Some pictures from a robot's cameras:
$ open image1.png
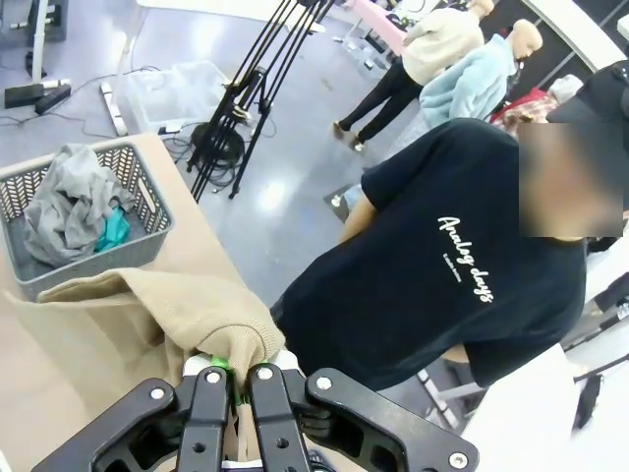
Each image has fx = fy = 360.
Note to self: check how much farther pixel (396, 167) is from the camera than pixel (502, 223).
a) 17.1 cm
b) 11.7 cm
b
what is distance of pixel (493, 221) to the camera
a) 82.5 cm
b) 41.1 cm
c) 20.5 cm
b
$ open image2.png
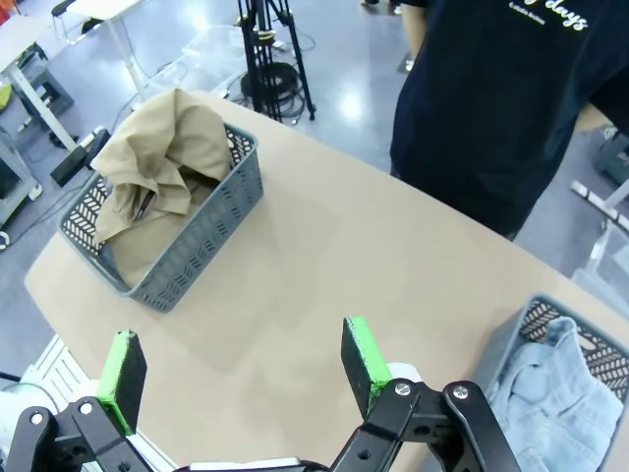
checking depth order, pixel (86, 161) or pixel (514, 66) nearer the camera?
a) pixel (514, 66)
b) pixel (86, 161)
a
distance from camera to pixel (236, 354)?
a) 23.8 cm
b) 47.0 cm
b
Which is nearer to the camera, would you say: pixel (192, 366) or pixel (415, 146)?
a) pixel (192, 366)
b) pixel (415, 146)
a
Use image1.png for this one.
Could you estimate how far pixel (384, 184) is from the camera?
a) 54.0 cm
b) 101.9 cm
a
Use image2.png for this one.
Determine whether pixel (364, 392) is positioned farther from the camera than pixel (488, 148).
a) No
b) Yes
a
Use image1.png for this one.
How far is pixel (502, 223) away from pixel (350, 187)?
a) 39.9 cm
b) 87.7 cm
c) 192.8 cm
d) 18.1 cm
c
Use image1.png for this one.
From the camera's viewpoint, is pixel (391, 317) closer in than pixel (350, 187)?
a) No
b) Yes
b
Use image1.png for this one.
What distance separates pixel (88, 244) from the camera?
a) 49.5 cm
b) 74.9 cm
a
